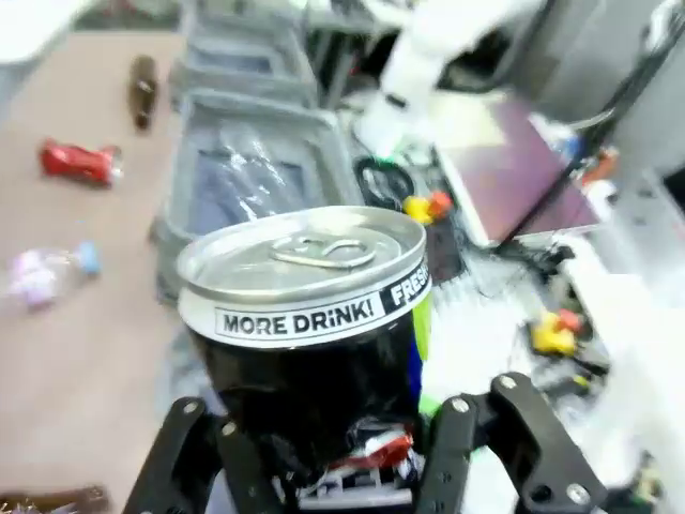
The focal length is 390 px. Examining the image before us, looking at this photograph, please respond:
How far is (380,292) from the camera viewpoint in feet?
0.286

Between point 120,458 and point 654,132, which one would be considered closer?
point 120,458

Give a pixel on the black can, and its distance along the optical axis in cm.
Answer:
(310, 320), 8.3 cm

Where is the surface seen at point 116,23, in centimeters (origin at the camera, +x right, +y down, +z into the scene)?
(-170.7, -180.7, 216.9)

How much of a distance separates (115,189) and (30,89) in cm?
36.6

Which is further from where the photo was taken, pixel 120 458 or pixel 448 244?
pixel 448 244

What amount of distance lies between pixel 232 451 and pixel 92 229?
43.2 cm

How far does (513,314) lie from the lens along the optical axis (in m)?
0.766

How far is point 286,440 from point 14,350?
1.265ft

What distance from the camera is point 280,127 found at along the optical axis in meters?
0.554

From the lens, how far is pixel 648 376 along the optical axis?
0.968 feet

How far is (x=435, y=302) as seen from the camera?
71.8cm

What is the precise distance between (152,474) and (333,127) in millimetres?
538

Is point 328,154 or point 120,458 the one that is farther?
point 328,154

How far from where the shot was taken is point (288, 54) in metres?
0.732

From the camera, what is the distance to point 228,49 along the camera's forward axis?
73.7cm

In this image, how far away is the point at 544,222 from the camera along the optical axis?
0.826 meters

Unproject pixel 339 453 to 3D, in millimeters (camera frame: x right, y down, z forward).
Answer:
(-1, 51, 95)
